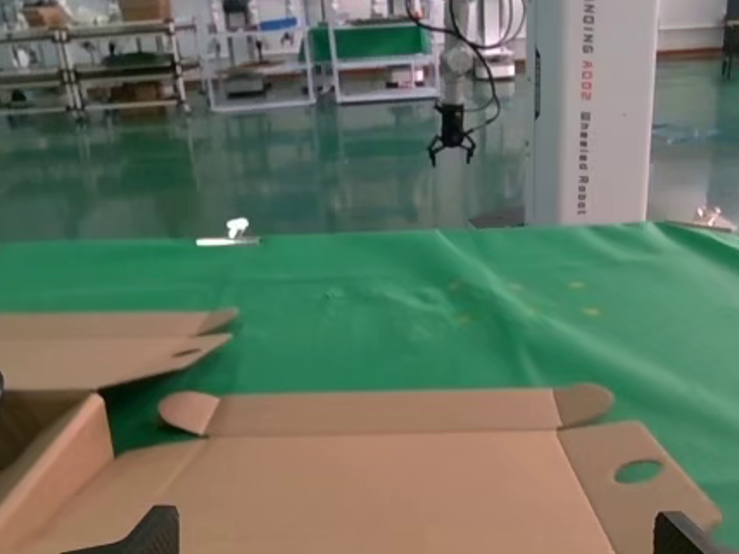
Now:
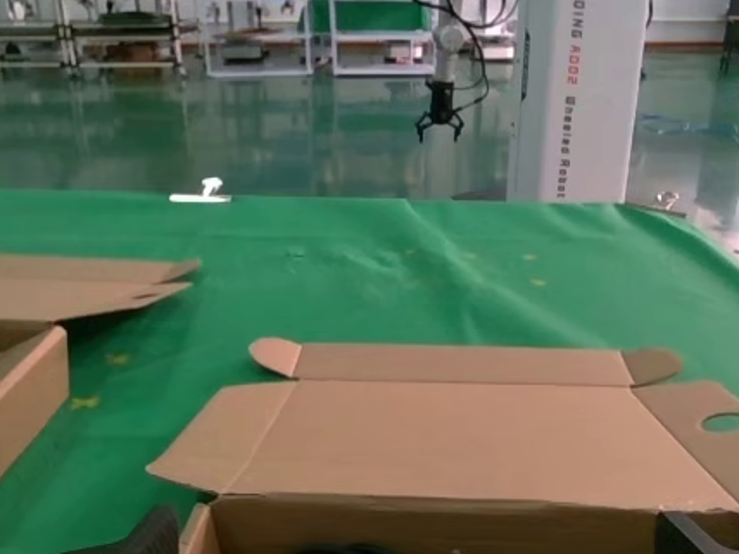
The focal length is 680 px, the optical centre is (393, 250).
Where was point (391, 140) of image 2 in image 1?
[397, 164]
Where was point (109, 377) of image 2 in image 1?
[154, 445]
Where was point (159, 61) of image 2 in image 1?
[163, 99]
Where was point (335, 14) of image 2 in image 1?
[336, 43]
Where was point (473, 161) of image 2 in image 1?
[482, 180]
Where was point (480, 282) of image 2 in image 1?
[531, 315]
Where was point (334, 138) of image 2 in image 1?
[340, 166]
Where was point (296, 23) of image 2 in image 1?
[296, 54]
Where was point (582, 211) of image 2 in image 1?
[623, 232]
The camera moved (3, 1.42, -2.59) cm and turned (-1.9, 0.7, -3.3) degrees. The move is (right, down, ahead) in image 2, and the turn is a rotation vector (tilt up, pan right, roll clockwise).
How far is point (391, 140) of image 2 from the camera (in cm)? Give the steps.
In image 1: (397, 164)
Lens distortion: small
Corrected for the turn = (397, 164) rotated by (1.9, -0.7, 3.3) degrees = (394, 141)
Disparity in x = 394 - 391 = 3 px, too small to triangulate
Estimated depth ≈ 405.0 cm
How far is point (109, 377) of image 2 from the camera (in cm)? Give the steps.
In image 1: (154, 445)
Lens distortion: small
Corrected for the turn = (154, 445) rotated by (1.9, -0.7, 3.3) degrees = (137, 407)
Disparity in y = 407 - 377 = 30 px
Pixels from centre = 407 - 250 = 157 px
Depth = (focal length * move down - pixels from centre * move ahead) / disparity = (680 * 1.42 - 157 * (-2.59)) / 30 = (965.6 - (-406.63)) / 30 = 1372.23 / 30 = 45.7 cm
